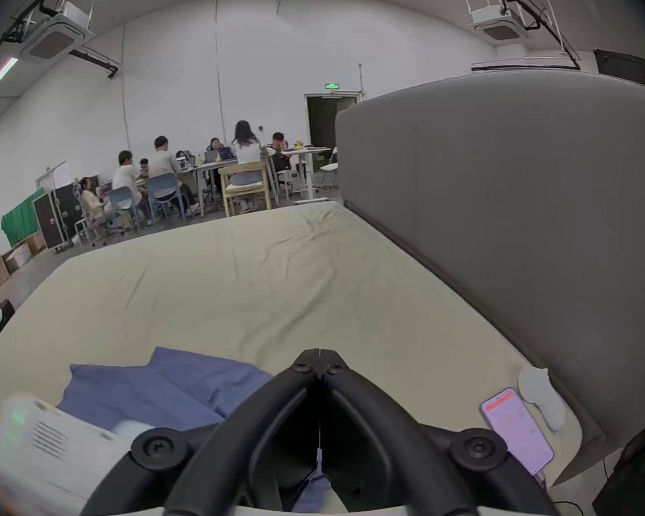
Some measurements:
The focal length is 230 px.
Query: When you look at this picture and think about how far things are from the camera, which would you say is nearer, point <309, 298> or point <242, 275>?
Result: Point <309, 298> is closest.
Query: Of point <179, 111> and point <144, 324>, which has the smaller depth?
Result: Point <144, 324>, it seems.
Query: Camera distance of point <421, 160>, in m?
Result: Roughly 0.546m from the viewpoint.
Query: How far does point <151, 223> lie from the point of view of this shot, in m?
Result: The depth is 3.284m.
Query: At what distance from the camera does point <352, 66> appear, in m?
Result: About 4.857m.
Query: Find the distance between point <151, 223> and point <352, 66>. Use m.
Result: About 6.110m apart.
